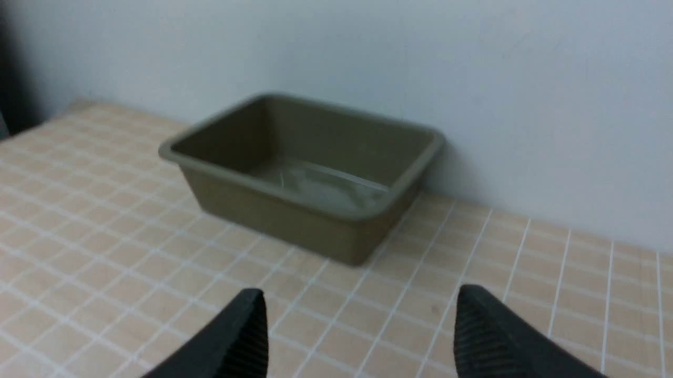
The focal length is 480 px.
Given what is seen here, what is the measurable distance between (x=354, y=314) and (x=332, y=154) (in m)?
0.29

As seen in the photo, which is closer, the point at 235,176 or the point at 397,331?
the point at 397,331

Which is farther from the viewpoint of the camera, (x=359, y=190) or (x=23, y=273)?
(x=359, y=190)

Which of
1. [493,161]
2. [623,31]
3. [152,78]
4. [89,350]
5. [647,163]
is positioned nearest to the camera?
[89,350]

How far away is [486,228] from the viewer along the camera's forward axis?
595 mm

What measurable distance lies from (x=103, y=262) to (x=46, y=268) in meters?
0.06

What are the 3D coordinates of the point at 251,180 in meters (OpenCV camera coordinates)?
(-0.104, -0.018, 0.517)

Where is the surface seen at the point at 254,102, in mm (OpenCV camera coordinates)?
(-137, -142, 706)

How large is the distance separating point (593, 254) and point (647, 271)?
5.5 centimetres

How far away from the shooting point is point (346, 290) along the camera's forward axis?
1.658 ft

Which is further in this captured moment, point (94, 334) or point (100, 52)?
point (100, 52)

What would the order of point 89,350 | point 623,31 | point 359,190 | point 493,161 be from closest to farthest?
point 89,350, point 623,31, point 493,161, point 359,190

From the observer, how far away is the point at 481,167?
620mm

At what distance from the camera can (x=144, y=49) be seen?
827mm

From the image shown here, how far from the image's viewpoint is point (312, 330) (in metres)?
0.46

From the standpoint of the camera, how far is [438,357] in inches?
16.99

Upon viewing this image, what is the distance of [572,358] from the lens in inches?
3.23

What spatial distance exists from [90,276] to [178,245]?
3.81 inches

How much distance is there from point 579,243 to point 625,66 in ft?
0.67

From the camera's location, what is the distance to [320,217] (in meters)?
0.50

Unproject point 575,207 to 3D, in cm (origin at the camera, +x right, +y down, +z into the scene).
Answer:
(27.8, 1.2, 58.2)

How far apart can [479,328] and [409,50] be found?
1.781 feet

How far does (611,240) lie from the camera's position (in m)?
0.57
